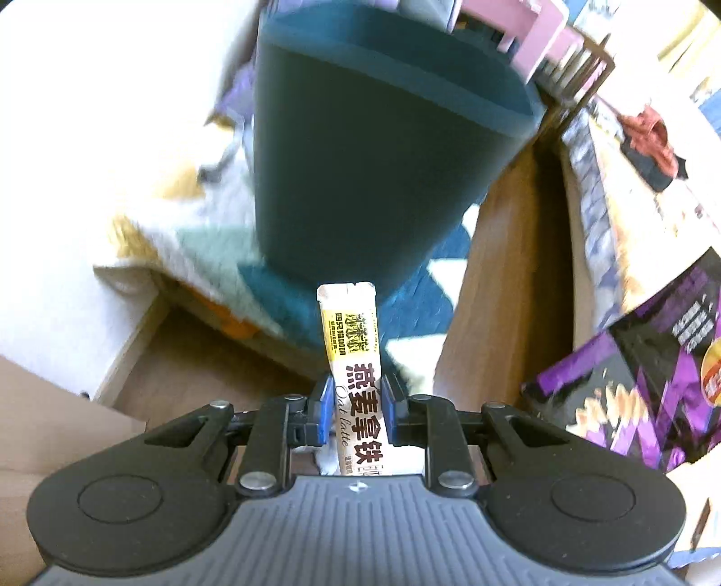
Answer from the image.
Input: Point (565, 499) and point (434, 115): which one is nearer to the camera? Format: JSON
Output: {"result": "point (565, 499)"}
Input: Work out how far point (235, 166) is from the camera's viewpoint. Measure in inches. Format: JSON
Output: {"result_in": 18.2}
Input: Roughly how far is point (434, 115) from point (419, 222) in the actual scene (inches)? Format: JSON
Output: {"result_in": 4.0}
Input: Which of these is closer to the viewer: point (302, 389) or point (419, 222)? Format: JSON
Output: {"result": "point (419, 222)"}
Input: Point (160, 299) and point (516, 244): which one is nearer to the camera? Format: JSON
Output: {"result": "point (160, 299)"}
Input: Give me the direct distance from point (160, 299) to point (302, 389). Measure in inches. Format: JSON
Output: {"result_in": 14.5}
